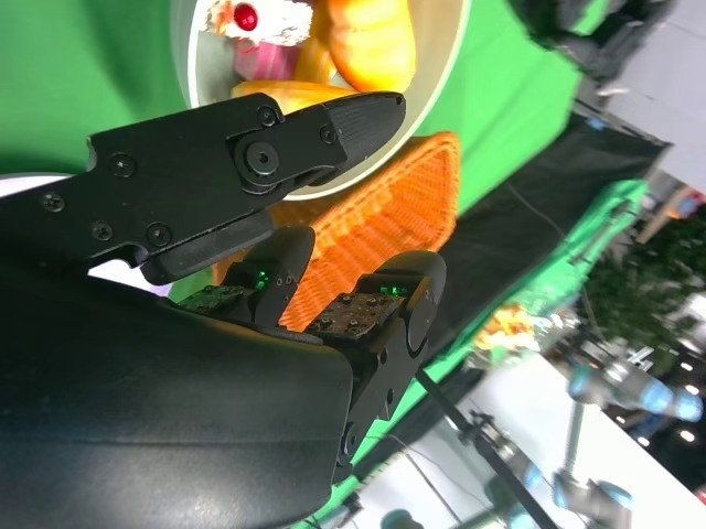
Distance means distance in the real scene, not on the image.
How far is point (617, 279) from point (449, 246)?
11.527 feet

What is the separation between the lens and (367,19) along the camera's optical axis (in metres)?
0.232

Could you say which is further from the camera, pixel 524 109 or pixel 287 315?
pixel 524 109

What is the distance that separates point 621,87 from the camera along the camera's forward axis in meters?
2.341

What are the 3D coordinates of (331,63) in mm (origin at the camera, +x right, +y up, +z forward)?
(-17, 128, 272)

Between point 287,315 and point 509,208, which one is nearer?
point 287,315

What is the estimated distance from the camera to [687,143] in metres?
2.226

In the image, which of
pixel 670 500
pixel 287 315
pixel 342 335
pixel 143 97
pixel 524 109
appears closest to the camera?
pixel 342 335

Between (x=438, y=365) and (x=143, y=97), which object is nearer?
(x=143, y=97)

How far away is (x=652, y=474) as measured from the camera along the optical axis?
162.4 cm

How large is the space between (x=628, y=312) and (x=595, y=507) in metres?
2.784

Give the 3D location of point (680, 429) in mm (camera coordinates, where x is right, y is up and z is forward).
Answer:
(3433, -1770, 4519)

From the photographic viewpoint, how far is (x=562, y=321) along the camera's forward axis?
967mm

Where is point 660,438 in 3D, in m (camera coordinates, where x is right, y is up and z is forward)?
(3.219, -1.863, 4.514)

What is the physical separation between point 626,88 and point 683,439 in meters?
4.058

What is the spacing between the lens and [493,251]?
3.285ft

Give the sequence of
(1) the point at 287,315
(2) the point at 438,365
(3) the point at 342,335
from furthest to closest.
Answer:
(2) the point at 438,365 > (1) the point at 287,315 > (3) the point at 342,335

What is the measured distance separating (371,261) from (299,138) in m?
0.449

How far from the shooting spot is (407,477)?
1823 mm

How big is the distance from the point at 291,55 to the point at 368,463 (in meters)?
1.153

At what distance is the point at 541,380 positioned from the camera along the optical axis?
6.077ft

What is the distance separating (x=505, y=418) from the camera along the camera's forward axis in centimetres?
180.3

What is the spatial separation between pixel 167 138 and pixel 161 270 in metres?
0.023
